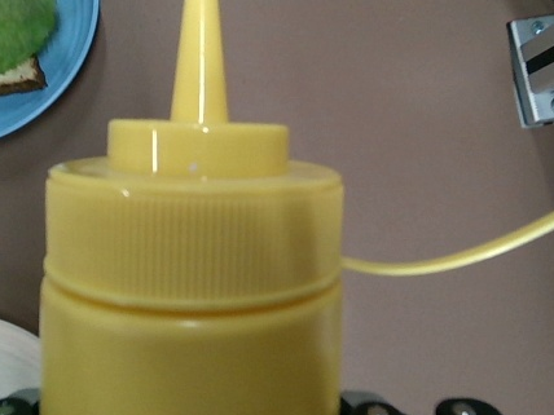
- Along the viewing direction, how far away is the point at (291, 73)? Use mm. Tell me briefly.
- The depth is 352 mm.
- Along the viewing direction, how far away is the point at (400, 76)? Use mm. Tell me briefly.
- The depth is 365 mm.
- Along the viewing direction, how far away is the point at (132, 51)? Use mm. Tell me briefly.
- The depth is 335 mm.
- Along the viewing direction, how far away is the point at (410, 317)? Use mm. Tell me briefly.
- The depth is 352 mm.
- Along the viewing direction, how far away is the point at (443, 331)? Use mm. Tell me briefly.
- The depth is 355 mm.
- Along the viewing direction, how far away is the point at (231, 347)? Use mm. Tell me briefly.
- The depth is 78 mm.
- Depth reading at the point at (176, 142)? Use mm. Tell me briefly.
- Around 80 mm.
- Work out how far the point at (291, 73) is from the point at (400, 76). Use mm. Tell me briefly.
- Best guess: 80 mm.
